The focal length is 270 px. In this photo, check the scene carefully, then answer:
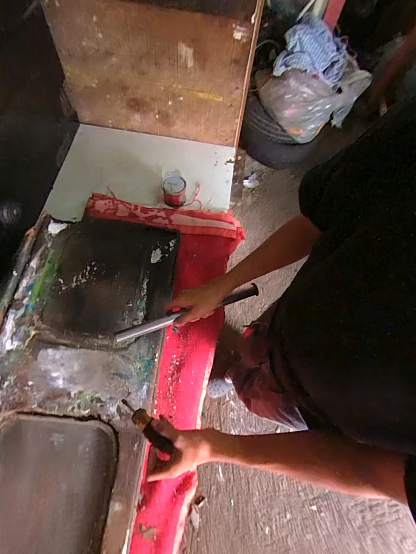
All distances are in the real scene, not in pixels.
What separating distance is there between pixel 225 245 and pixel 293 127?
1.028m

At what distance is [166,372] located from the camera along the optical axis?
0.646m

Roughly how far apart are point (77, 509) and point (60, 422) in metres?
0.156

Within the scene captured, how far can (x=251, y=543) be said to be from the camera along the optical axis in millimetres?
1067

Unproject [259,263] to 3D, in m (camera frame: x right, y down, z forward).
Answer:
(0.107, -0.028, 0.550)

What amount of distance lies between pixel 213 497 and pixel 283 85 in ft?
6.262

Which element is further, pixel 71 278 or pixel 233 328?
pixel 233 328

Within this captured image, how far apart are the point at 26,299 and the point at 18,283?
43mm

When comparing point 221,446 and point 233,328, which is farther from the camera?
point 233,328

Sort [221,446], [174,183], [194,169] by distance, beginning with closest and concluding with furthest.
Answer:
1. [221,446]
2. [174,183]
3. [194,169]

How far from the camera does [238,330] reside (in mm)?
1371

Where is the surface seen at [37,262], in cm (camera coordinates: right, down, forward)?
(-41.7, -3.6, 64.8)

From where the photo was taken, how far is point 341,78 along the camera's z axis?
1.348 meters

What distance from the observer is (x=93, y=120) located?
0.922 metres

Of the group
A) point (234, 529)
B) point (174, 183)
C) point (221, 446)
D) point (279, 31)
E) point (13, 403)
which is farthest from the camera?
point (279, 31)

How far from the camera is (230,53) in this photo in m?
0.672

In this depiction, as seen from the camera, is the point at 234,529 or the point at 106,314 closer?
the point at 106,314

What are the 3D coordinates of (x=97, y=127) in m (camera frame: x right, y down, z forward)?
(-0.390, -0.531, 0.940)

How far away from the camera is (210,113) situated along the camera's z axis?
84.3 cm

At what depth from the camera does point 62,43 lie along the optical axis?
0.693 meters

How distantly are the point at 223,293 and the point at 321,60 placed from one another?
4.490 feet

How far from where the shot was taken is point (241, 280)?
0.558 metres

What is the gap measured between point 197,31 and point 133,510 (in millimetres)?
1079
